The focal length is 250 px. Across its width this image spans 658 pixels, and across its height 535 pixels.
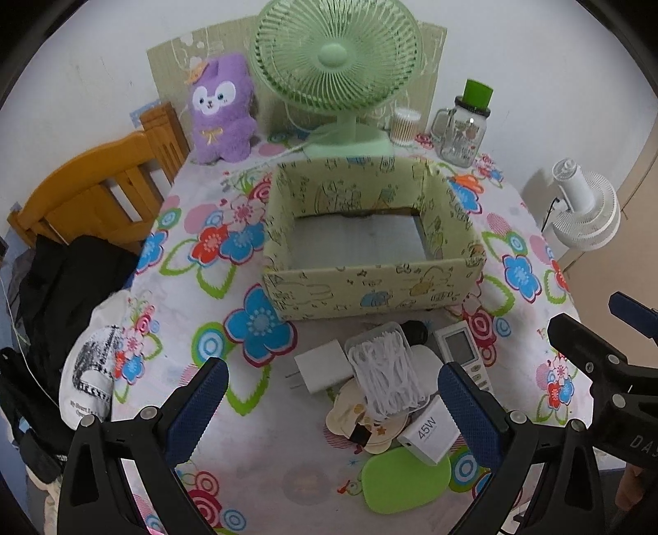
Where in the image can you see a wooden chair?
(95, 198)

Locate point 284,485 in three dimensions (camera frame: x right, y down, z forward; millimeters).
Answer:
(-46, 195, 190)

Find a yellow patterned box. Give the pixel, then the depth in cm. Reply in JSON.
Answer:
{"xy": [370, 292], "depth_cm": 21.8}

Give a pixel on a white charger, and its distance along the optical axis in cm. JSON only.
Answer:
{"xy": [323, 368], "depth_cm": 22.7}

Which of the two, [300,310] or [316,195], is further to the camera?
[316,195]

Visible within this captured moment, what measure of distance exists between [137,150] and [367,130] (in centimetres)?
51.9

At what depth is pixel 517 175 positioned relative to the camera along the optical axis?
59.3 centimetres

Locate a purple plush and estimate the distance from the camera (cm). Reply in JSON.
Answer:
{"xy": [222, 111], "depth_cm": 33.6}

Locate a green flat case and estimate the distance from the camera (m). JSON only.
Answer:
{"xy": [405, 482], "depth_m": 0.185}

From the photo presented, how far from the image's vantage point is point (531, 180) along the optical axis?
60.4 centimetres

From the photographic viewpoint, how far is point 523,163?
0.549 metres

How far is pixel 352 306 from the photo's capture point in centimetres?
24.2

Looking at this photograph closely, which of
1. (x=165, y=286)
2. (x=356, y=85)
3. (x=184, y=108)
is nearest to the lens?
(x=356, y=85)

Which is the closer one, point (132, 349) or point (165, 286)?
point (132, 349)

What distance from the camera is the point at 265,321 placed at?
27.3 cm

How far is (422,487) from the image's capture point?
181mm

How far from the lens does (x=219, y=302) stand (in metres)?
0.283

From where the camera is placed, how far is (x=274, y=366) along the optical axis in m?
0.249

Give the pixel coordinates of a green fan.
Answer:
(337, 62)

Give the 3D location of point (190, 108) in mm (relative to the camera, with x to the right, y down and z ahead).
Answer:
(-272, -344, 338)

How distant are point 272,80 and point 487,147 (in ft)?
1.918

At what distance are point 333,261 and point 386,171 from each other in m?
0.127

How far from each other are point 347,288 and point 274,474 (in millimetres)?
197
